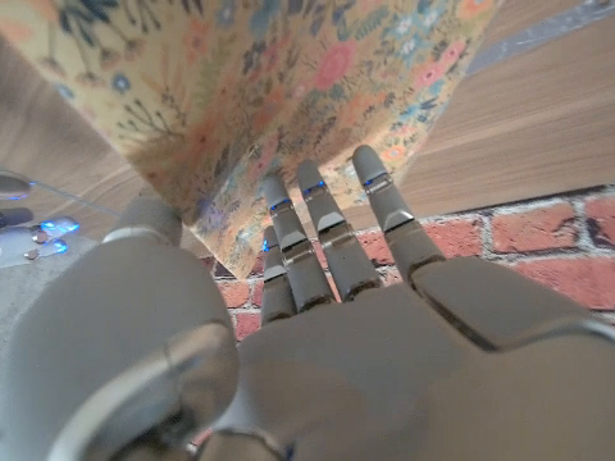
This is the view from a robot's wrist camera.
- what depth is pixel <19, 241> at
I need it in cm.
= 18.9
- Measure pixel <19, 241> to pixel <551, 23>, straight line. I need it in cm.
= 39.9
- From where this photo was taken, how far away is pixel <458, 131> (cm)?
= 30.6
